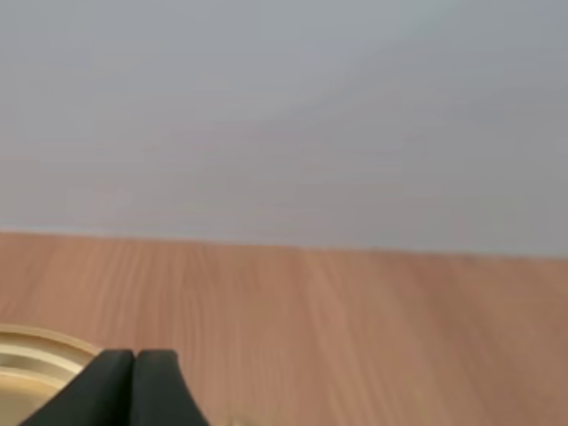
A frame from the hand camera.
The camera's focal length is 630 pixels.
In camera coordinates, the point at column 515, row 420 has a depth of 349 mm.
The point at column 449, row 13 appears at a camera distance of 440 mm.
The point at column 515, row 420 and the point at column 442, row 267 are 166 mm apart.
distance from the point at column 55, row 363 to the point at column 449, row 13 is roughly 346 mm
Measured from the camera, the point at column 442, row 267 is 500 mm away.
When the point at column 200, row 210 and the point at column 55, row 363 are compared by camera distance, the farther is the point at column 200, row 210.
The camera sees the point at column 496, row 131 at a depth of 483 mm.
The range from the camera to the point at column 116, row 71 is 437 mm.
